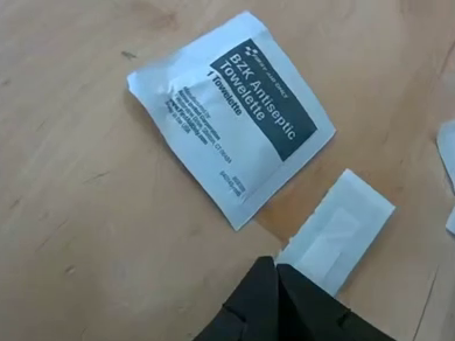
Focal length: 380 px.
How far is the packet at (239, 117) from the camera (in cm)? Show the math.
Real size ≈ 5.5 cm
Opposite edges: (188, 45), (285, 181)
Size in the image = sqrt((285 - 188)^2 + (181 - 45)^2) = 167 px
Depth = focal length * real size / size in the image = 380 * 5.5 / 167 = 12.5 cm
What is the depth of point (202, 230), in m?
0.118
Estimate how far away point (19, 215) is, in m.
0.103
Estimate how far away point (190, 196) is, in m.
0.120
